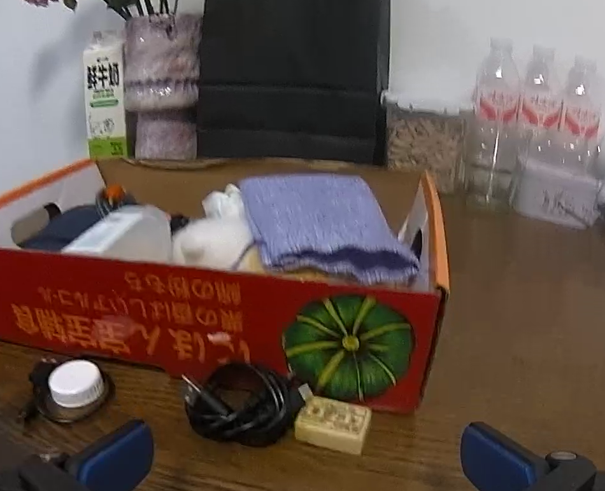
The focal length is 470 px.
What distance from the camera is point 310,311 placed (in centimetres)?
20.6

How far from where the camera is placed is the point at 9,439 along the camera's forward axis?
0.628 feet

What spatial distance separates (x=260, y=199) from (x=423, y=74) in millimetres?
460

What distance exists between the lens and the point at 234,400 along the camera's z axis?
0.219 metres

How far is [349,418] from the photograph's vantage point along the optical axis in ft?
0.668

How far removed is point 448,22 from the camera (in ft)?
2.033

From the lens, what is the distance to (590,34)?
0.555 metres

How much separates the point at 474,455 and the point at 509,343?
188mm

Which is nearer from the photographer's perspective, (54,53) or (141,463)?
(141,463)

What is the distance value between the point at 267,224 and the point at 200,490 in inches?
6.10

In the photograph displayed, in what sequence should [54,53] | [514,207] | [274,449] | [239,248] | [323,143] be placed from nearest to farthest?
[274,449], [239,248], [514,207], [323,143], [54,53]

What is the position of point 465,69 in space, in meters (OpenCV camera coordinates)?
(0.236, -0.266, 0.638)

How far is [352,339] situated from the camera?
0.682ft

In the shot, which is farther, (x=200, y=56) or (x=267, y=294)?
(x=200, y=56)

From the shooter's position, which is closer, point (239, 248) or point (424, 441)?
point (424, 441)

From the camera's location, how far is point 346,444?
196 millimetres

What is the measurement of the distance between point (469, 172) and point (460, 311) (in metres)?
0.306

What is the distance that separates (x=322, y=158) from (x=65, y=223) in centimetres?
37.1

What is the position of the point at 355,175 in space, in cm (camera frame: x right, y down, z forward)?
(4.6, -6.1, 41.0)

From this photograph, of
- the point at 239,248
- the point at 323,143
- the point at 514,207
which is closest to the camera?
the point at 239,248

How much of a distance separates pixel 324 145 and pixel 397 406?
0.456m

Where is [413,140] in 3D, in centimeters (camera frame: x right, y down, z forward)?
(14.2, -13.9, 59.3)

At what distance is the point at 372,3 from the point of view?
537mm
